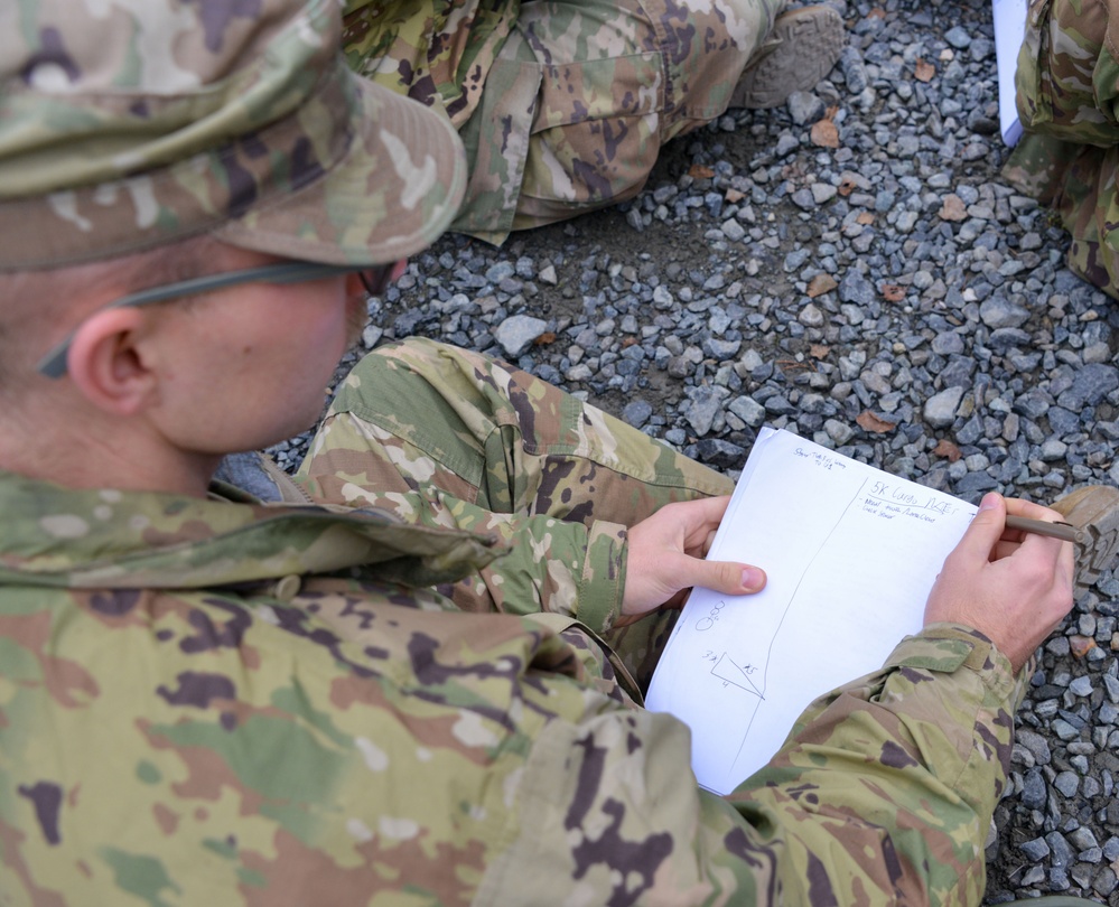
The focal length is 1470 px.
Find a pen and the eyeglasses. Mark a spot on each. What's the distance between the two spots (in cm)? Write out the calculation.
Pen: pixel (1047, 529), depth ≈ 92.0 cm
Eyeglasses: pixel (223, 281), depth ≈ 68.5 cm
Difference in the image plane ≈ 47.8 cm
Depth difference = 92.0 - 68.5 = 23.5 cm
Total distance = √(difference in the image plane² + depth difference²) = √(47.8² + 23.5²) = 53.3 cm
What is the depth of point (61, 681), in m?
0.678
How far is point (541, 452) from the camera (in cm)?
106.3
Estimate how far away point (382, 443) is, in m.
1.016
